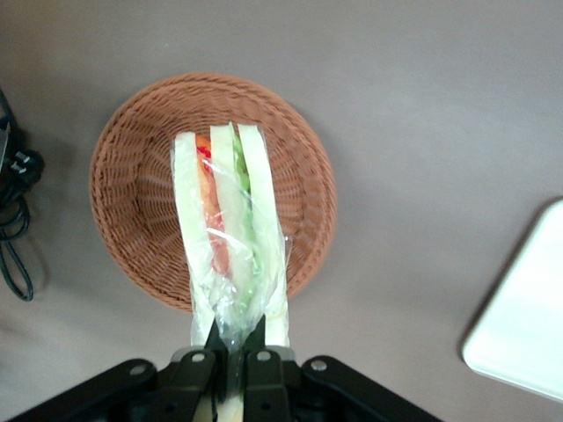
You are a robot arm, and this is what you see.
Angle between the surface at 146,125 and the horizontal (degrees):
63 deg
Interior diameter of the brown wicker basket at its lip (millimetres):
265 millimeters
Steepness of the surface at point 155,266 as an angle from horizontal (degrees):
55 deg
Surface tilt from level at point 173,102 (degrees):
60 deg
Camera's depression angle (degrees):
73 deg
